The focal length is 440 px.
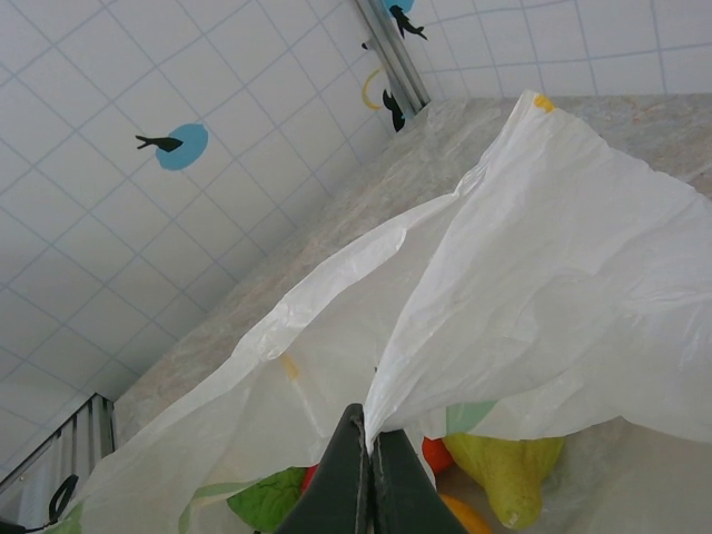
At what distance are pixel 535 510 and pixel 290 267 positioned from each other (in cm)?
46.4

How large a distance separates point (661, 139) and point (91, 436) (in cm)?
76.7

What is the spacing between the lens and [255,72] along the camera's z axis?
2.158ft

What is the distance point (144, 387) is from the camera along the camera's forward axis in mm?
616

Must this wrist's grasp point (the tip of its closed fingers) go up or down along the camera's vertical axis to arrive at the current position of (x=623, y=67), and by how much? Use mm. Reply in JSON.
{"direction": "up", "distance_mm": 261}

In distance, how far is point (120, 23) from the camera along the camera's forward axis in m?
0.556

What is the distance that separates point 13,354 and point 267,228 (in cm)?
40.1

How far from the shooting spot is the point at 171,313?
696 millimetres

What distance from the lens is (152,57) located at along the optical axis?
58.4 cm

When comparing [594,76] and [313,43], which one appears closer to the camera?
[594,76]

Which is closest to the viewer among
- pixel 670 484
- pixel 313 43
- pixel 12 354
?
pixel 670 484

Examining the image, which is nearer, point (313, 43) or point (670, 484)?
point (670, 484)

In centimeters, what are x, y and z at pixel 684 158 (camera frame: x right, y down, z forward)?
(28.7, -9.6, 38.0)

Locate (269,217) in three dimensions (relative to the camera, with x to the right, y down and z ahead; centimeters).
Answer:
(-15.3, -8.5, 73.6)

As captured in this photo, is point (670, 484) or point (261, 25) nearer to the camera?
point (670, 484)

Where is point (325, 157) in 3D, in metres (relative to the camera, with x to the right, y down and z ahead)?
(-0.060, -0.192, 0.758)

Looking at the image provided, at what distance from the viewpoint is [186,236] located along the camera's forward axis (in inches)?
26.53

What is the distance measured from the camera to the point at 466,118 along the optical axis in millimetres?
645

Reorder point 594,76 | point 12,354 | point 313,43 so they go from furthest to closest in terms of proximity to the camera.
point 313,43
point 12,354
point 594,76

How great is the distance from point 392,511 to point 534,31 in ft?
2.026

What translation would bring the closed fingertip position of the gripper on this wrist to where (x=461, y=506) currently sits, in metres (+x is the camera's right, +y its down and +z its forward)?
(0.056, 0.103, 0.154)

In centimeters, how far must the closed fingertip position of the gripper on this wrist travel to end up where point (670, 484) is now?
23.6

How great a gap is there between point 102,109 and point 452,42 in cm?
50.3

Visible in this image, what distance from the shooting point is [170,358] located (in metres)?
0.632

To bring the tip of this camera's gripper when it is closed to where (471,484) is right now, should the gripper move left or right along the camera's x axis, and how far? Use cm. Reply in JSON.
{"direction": "right", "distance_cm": 7.2}

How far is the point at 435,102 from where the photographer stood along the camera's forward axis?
74.1 centimetres

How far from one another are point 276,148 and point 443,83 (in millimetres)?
303
